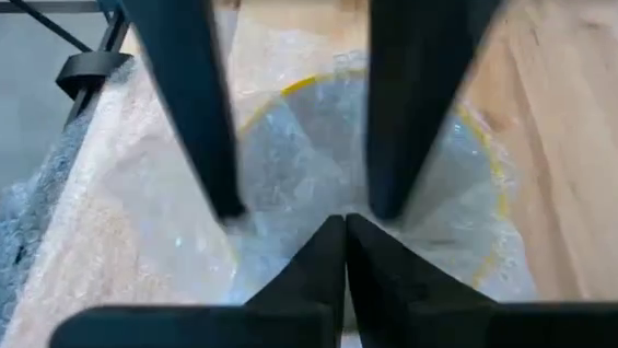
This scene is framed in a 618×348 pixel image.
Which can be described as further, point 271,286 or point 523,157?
point 523,157

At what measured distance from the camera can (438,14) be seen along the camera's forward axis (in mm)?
61

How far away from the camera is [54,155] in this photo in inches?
9.44

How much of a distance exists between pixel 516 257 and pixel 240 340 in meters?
0.188

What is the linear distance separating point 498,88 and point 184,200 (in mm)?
213

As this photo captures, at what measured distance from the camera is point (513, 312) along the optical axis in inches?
1.35

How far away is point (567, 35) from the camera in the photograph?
0.245 m

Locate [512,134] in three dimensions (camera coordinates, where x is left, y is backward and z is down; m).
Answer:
(-0.126, -0.215, -0.025)

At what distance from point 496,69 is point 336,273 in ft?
0.748

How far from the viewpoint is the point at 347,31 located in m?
0.266

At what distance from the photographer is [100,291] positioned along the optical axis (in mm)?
193

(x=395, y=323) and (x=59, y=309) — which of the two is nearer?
(x=395, y=323)

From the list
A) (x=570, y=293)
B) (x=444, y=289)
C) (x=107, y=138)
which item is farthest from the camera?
(x=107, y=138)

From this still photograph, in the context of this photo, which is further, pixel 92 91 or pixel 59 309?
pixel 92 91

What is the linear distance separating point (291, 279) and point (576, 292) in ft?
0.585

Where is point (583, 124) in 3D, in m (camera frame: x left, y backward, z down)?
(-0.170, -0.214, -0.031)

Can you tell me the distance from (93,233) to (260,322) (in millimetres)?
214

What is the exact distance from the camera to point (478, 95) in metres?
0.231

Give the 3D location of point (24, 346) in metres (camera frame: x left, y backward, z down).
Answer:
(0.147, -0.185, 0.089)

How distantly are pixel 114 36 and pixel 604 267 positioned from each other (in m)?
0.372

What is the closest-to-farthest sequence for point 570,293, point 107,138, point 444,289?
point 444,289
point 570,293
point 107,138

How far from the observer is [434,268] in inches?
2.78

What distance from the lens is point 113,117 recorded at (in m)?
0.247
